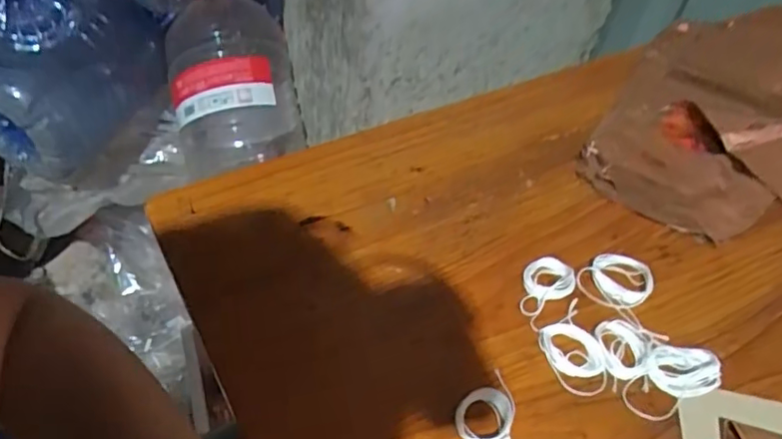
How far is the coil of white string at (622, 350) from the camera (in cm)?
39.0
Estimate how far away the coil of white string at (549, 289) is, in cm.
42.4
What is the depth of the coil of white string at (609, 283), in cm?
42.9
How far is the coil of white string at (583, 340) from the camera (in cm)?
39.0
